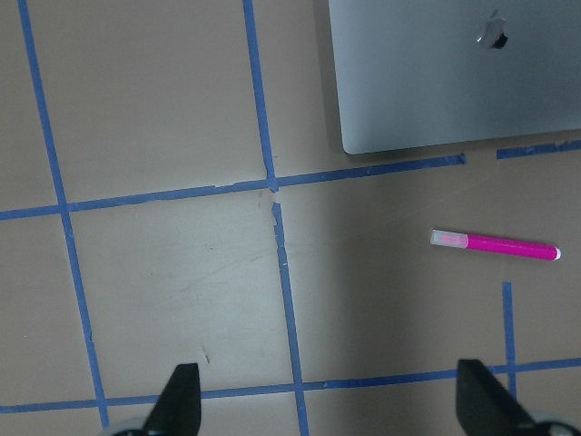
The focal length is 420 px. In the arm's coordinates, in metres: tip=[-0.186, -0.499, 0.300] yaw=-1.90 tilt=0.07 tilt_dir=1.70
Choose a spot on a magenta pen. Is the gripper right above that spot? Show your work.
Magenta pen: pixel (478, 242)
Spot straight below the gripper: (322, 233)
Error right in the picture ≈ 0.164 m
Error up in the picture ≈ -0.007 m
Picture right, in the arm's axes = (cos(yaw), sin(yaw)) = (cos(-1.90), sin(-1.90)) = (-0.323, -0.946)
Picture up, in the arm's axes = (-sin(yaw), cos(yaw)) = (0.946, -0.323)
Move = error right × picture right + error up × picture up = 0.164 × (-0.323, -0.946) + (-0.007) × (0.946, -0.323) = (-0.060, -0.153) m
Goal = tip + move = (-0.186, -0.499) + (-0.060, -0.153) = (-0.246, -0.652) m
Distance to move = √((-0.060)² + (-0.153)²) = 0.164 m
Lined up (within 0.02 m)? 0.164 ≥ 0.02, so no
